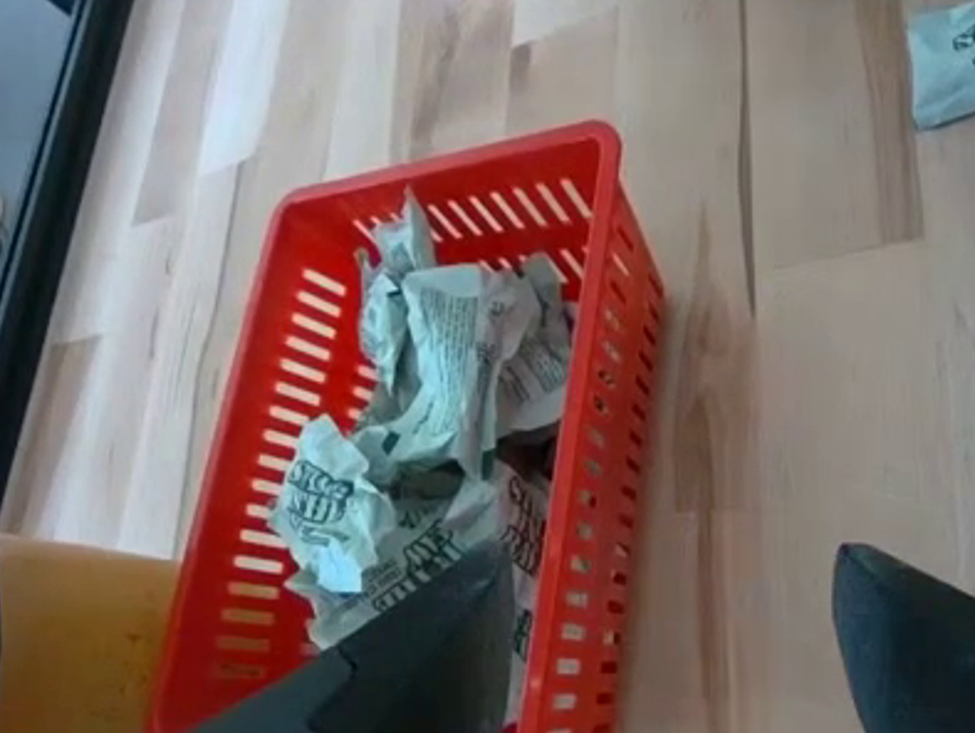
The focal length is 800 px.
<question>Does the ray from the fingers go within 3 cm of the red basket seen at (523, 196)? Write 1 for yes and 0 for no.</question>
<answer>0</answer>
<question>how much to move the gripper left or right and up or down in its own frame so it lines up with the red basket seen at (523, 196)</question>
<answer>left 3.1 cm, then up 4.3 cm</answer>
